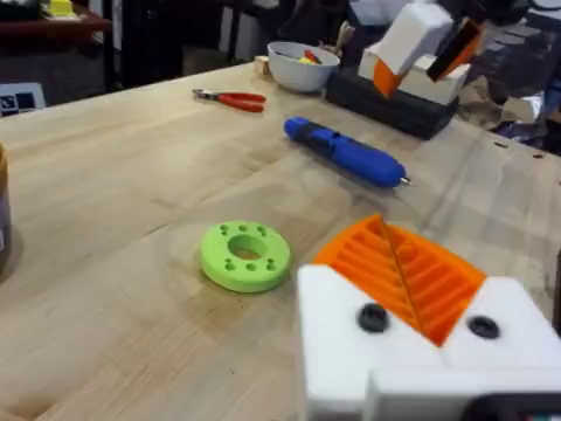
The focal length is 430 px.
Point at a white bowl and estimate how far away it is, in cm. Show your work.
Position in the image: (299, 76)
Endpoints: (269, 60), (329, 74)
Apparent size = √((329 − 269)² + (74 − 60)²) = 62 px
Real size ≈ 12.5 cm
Depth = focal length × real size ÷ apparent size = 430 × 12.5 ÷ 62 = 86.7 cm
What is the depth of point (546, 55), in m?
1.606
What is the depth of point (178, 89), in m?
0.792
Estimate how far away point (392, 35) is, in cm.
38.3
